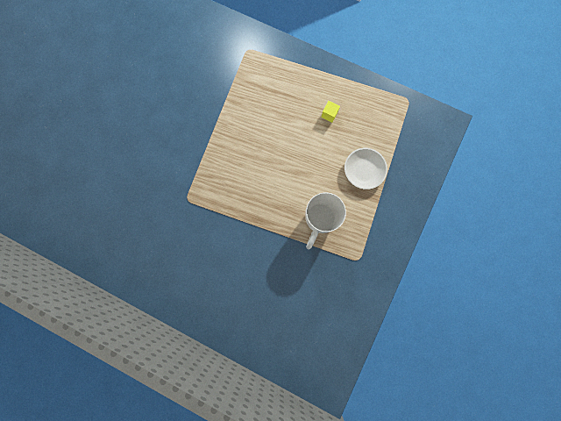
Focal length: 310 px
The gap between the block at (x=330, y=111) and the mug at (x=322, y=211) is 20.6 cm.
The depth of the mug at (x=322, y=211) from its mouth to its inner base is 9.9 cm.
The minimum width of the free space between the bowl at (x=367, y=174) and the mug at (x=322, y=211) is 7.2 cm.
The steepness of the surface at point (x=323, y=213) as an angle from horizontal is 0 deg.
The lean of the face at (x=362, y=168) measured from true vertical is 90 deg.
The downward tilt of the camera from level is 81 deg.
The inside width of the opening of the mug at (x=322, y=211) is 7.8 cm.
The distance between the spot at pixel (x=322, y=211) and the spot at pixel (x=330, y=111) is 24.2 cm.
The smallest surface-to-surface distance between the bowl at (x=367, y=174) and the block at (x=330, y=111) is 9.3 cm.
